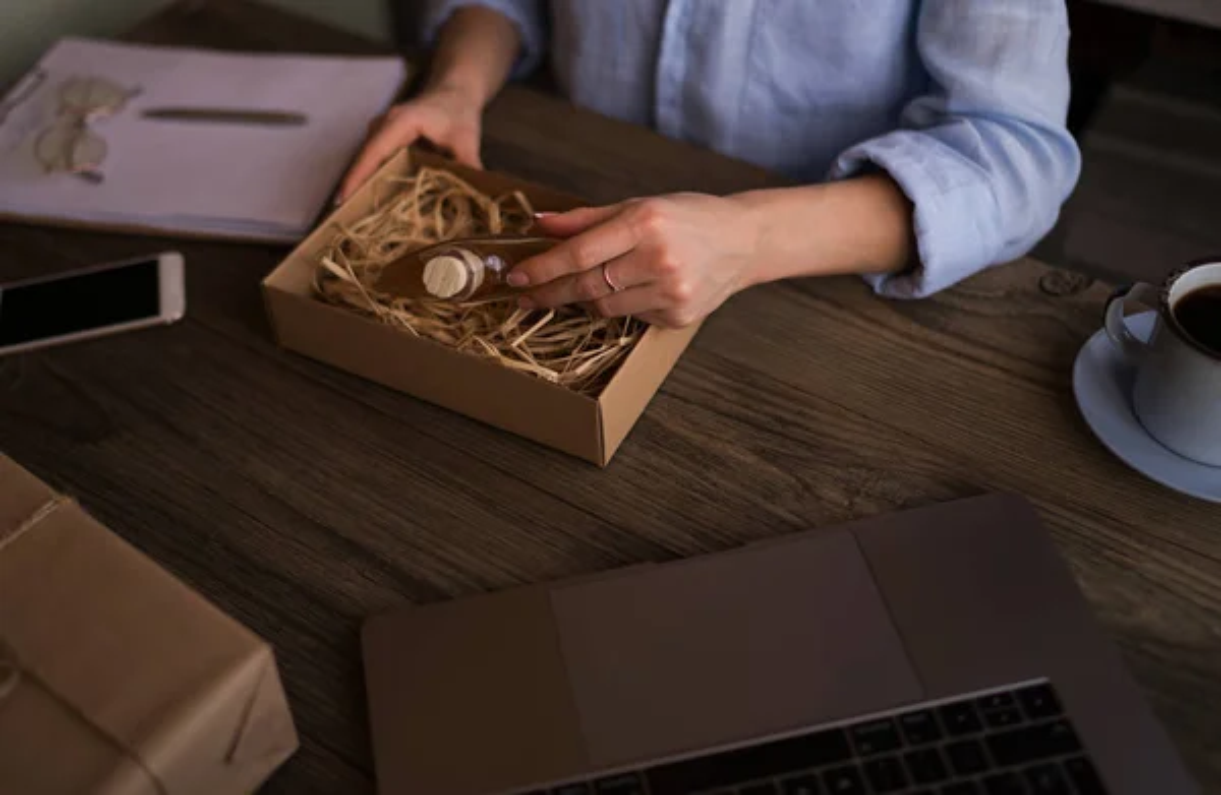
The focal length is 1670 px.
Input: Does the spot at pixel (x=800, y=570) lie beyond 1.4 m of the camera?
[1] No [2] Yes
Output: [1] No
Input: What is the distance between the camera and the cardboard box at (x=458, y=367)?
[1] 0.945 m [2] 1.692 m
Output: [1] 0.945 m
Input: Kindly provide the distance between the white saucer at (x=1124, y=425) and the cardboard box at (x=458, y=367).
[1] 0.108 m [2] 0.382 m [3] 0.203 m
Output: [2] 0.382 m
